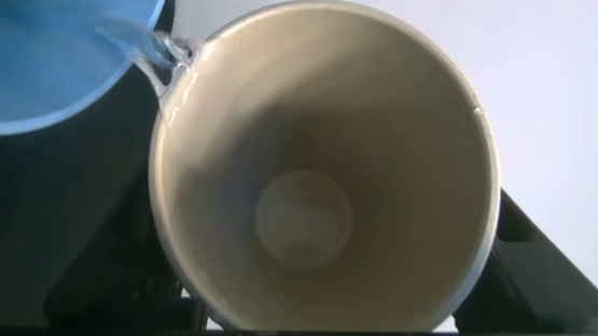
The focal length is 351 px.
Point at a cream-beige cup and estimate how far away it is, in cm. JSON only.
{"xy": [392, 142], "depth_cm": 11.0}
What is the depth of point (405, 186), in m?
0.109
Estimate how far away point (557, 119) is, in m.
0.334
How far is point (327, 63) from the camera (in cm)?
9.9
